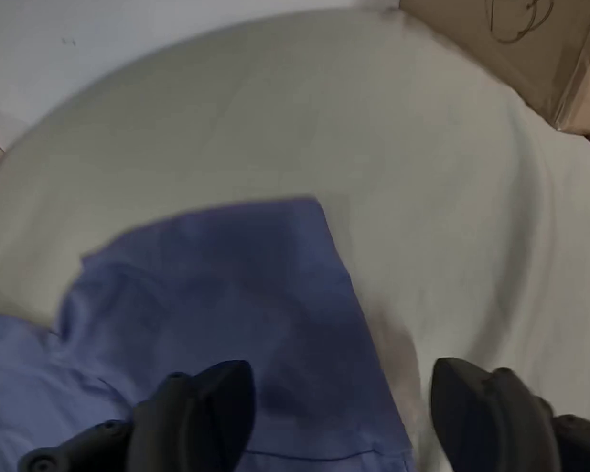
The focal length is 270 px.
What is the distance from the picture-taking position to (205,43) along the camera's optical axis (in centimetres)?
42.6

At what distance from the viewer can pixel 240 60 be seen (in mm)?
324

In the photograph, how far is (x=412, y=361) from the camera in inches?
4.21

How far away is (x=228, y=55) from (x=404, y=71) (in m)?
0.257

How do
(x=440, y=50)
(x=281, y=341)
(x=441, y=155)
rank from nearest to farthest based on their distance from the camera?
1. (x=281, y=341)
2. (x=441, y=155)
3. (x=440, y=50)

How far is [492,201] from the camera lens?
145 millimetres

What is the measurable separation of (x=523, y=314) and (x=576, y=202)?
0.405 feet

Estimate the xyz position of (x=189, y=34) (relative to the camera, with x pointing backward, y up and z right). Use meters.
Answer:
(-0.524, 0.489, -0.277)

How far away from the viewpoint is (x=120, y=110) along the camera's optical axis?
0.323 metres

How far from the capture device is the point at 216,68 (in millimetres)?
324

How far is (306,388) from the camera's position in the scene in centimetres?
10.3

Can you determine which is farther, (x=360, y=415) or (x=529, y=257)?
(x=529, y=257)

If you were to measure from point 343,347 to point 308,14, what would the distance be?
2.006 feet

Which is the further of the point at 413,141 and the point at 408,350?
the point at 413,141

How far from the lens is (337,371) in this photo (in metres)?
0.106

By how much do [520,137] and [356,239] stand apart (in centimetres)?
19.1

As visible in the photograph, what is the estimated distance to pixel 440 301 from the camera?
0.119m

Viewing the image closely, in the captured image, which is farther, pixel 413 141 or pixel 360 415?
pixel 413 141

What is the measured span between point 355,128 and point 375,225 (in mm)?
95

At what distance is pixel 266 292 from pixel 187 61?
0.434 metres

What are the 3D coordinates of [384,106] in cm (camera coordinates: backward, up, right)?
(-21.4, 11.6, 7.5)

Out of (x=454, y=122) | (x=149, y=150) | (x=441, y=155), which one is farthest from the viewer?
(x=149, y=150)

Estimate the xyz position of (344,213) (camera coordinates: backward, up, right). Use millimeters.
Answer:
(-158, 14, 29)
